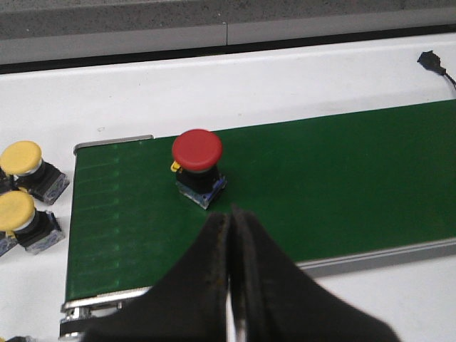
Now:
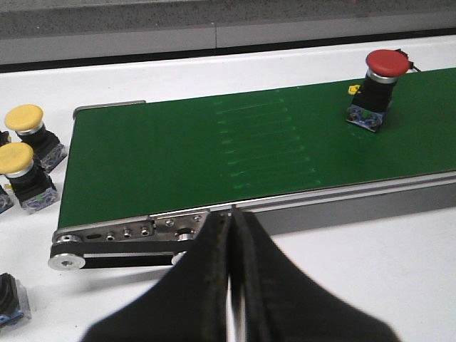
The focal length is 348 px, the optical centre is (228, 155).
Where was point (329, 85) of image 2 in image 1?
[354, 116]
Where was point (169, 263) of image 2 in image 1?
hidden
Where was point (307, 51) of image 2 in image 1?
[328, 49]
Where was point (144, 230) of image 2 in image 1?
hidden
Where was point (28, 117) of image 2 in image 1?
[26, 158]
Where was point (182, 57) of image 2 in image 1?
[190, 55]
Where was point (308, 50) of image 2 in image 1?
[328, 47]
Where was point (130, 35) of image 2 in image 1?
[131, 35]
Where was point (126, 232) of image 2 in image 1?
hidden
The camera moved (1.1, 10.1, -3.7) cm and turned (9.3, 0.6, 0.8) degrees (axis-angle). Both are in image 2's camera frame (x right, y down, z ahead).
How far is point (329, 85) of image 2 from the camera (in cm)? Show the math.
In image 1: (354, 116)
Lens distortion: small
Corrected for the turn = (354, 116) rotated by (-9.3, -0.6, -0.8) degrees = (349, 171)
Parallax in y = 171 - 85 = 86 px
Pixels from centre = 171 - 155 = 16 px
Depth = (focal length * move down - pixels from centre * move ahead) / parallax = (348 * 10.1 - 16 * (-3.7)) / 86 = (3514.8 - (-59.2)) / 86 = 3574 / 86 = 41.6 cm
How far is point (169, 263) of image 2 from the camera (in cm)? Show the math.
In image 1: hidden, so can't triangulate
Depth by eye: about 32.0 cm
